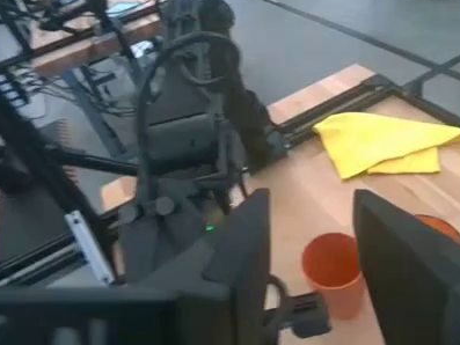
(1) How big is the sideways gap from the hand to the orange cup at (329, 259), and which way in cm?
Solution: Right 4.8 centimetres.
(2) How far forward of the tool tip is the orange cup at (329, 259), along the tool axis in cm?
Solution: 31.0 centimetres.
(3) Tell me the up/down offset of the orange cup at (329, 259) relative to the end effector's line of sight in the wrist image. Answer in cm.
Solution: Down 25.3 centimetres.
